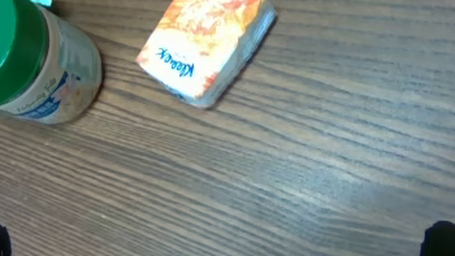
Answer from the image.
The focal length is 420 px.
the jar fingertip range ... 16.2 cm.
